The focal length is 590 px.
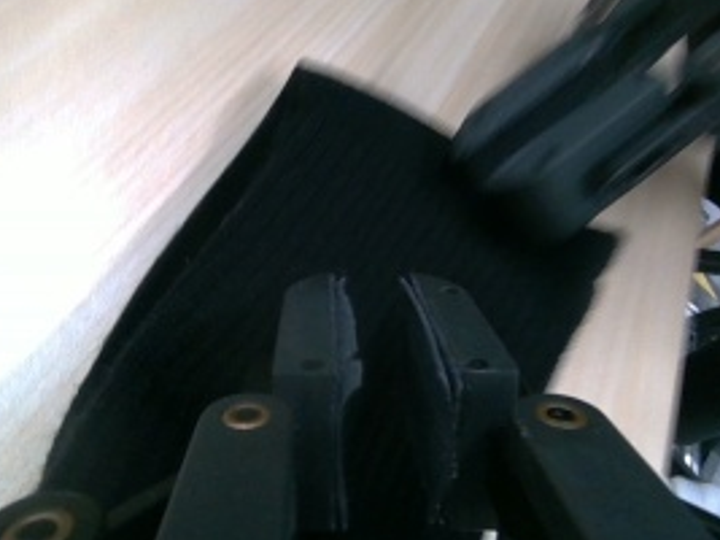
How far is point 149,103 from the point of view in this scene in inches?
5.01

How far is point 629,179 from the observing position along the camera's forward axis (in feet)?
0.40

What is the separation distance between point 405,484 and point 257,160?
7.4 cm

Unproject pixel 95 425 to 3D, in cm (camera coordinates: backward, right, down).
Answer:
(-8.2, -3.8, 2.3)

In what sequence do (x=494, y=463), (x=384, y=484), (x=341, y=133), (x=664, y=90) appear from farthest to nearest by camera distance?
(x=341, y=133) → (x=664, y=90) → (x=384, y=484) → (x=494, y=463)

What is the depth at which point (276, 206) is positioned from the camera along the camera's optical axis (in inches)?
4.53

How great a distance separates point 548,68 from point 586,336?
7.6cm

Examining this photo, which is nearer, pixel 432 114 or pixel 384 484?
pixel 384 484

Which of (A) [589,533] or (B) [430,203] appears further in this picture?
(B) [430,203]

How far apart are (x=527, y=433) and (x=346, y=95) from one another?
105 millimetres

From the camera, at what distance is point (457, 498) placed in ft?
0.24

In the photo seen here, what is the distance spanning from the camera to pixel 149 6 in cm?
13.7

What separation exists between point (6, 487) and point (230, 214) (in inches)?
2.34

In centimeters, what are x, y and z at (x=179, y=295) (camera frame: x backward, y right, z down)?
(-9.4, -3.0, 0.4)

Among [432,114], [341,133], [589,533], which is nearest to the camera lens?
[589,533]

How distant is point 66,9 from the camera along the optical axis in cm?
12.5

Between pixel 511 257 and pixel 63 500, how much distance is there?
0.12m

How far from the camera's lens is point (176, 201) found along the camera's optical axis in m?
0.12

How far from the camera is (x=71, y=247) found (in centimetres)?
10.7

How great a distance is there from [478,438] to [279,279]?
4.8 cm

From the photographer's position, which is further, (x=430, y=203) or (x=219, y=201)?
(x=430, y=203)

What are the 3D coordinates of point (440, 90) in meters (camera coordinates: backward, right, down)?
(-0.180, 0.024, -0.054)

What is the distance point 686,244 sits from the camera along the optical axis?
8.51 inches
